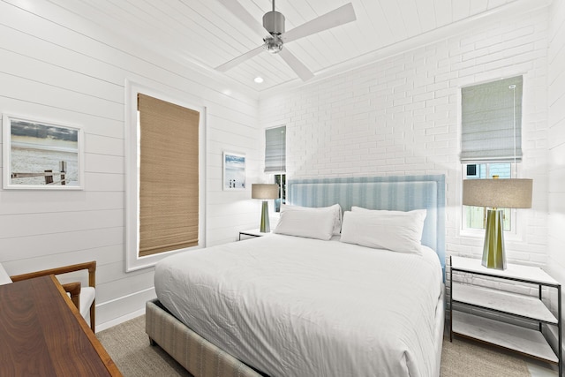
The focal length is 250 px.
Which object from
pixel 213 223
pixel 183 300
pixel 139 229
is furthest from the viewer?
pixel 213 223

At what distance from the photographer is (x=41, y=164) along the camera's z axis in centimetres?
211

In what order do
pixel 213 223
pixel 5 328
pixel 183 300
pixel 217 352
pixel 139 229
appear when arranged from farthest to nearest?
pixel 213 223
pixel 139 229
pixel 183 300
pixel 217 352
pixel 5 328

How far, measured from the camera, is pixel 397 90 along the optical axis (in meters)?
2.98

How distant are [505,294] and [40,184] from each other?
4110mm

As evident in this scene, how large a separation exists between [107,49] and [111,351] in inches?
107

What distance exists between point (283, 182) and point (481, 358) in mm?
3027

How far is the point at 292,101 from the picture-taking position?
393 cm

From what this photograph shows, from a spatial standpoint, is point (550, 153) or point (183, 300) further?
point (550, 153)

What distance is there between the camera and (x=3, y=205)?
1951 millimetres

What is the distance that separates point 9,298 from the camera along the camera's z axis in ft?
3.36

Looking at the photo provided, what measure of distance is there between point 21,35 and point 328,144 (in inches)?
125

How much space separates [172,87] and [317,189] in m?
2.24

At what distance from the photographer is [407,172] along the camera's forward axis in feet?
9.59

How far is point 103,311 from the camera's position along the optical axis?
2.46m

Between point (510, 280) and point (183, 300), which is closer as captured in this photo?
point (183, 300)

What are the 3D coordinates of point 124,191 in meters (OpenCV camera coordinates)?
(-1.63, 0.03, 2.63)

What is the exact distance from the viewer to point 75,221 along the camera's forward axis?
230cm

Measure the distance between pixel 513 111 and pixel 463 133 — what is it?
40 cm

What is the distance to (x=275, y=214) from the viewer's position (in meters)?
4.21

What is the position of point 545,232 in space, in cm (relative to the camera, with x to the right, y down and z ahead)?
(227, 38, 220)

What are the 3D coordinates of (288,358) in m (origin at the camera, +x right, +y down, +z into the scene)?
(0.03, 0.78, 1.17)

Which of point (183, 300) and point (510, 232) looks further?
point (510, 232)
